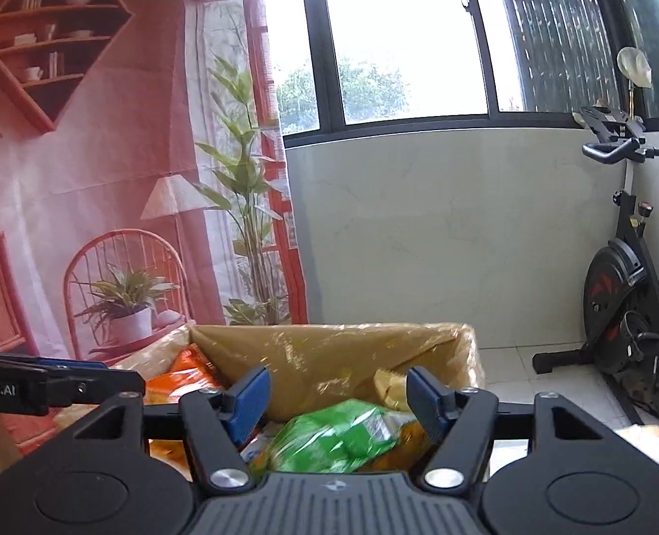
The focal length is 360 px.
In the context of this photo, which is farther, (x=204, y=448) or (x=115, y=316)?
(x=115, y=316)

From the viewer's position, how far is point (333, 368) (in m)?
0.31

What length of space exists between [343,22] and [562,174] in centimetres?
119.2

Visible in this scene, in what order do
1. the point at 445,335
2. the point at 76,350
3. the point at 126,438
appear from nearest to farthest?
the point at 126,438 < the point at 445,335 < the point at 76,350

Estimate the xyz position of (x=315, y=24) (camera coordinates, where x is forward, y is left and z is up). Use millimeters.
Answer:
(1468, 72, 1161)

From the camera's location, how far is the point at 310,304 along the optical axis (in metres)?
1.71

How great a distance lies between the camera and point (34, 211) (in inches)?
28.56

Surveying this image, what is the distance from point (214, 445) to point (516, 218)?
1.55 m

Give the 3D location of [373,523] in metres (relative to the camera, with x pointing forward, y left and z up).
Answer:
(0.044, -0.006, -0.038)

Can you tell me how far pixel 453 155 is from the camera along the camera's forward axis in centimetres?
138.0

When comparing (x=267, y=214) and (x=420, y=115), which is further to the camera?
(x=420, y=115)

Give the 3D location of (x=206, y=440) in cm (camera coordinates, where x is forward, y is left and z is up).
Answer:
(6.7, 2.6, -3.6)

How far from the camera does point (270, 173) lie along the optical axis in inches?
51.88

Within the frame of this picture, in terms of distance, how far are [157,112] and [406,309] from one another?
127.2cm

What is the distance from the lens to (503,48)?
1.31m

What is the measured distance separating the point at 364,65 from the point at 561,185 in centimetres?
101.1

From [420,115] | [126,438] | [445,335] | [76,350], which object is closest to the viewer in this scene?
[126,438]

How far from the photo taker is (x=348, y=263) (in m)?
1.61

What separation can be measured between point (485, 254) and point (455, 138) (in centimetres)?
49.9

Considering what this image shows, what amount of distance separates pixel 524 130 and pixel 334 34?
963mm

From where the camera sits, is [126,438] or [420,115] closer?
[126,438]

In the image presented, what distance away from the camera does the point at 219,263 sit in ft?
3.90

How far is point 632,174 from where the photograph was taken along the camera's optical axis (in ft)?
2.77
